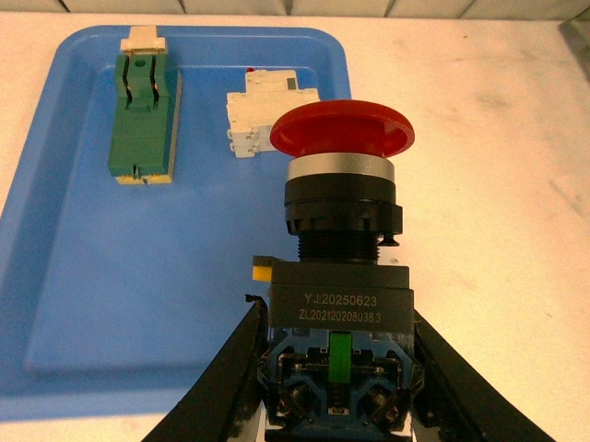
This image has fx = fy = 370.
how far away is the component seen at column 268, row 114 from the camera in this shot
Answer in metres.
About 0.296 m.
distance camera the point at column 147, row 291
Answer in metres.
About 0.268 m.
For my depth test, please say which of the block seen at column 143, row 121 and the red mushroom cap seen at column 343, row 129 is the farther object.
The block.
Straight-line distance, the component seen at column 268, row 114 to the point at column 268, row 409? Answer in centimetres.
About 25.3 cm.
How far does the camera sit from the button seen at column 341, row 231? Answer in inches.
About 3.2 in.
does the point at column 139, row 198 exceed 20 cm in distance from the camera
Yes.
